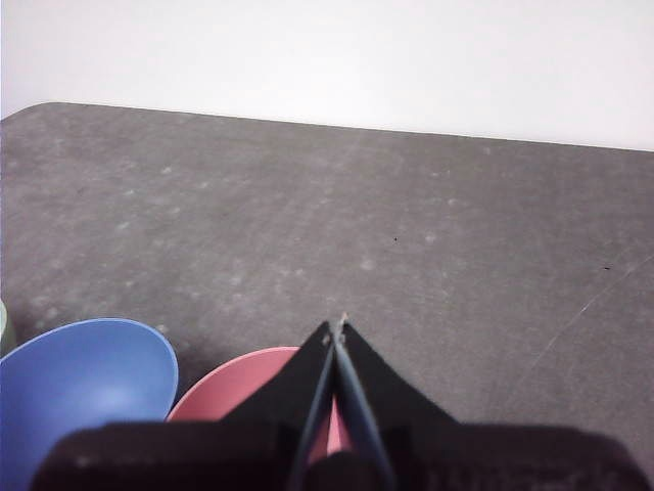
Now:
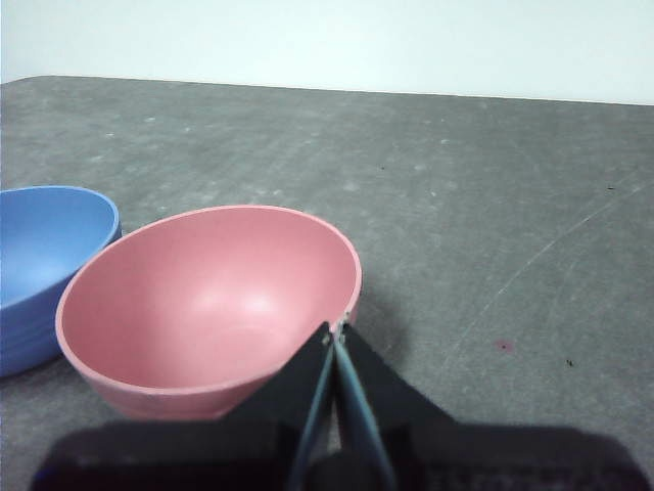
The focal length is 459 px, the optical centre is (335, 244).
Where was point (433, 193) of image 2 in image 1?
[444, 274]
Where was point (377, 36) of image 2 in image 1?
[384, 78]
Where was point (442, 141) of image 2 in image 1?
[450, 202]
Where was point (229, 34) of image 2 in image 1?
[236, 70]
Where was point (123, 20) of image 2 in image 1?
[128, 53]
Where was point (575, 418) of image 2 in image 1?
out of view
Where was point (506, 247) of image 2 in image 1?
[512, 344]
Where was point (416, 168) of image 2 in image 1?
[427, 239]
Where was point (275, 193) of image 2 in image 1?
[298, 274]
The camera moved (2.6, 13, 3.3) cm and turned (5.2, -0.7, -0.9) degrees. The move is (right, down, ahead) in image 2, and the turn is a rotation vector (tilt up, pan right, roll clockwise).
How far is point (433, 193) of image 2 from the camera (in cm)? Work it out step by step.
Same point in image 1: (444, 274)
Lens distortion: small
Corrected for the turn = (444, 274) rotated by (-5.2, 0.7, 0.9) degrees = (450, 318)
Disparity in y = 318 - 193 = 125 px
Pixels from centre = 318 - 244 = 74 px
Depth = (focal length · move down - pixels from centre · move ahead) / disparity = (459 · 13 - 74 · 3.3) / 125 = (5967 - 244.2) / 125 = 5722.8 / 125 = 45.8 cm
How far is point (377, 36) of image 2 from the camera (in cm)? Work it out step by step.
Same point in image 1: (384, 78)
Lens distortion: small
Corrected for the turn = (384, 78) rotated by (-5.2, 0.7, 0.9) degrees = (390, 124)
Disparity in y = 124 - 36 = 88 px
Pixels from centre = 124 - 244 = -120 px
Depth = (focal length · move down - pixels from centre · move ahead) / disparity = (459 · 13 - (-120) · 3.3) / 88 = (5967 - (-396)) / 88 = 6363 / 88 = 72.3 cm
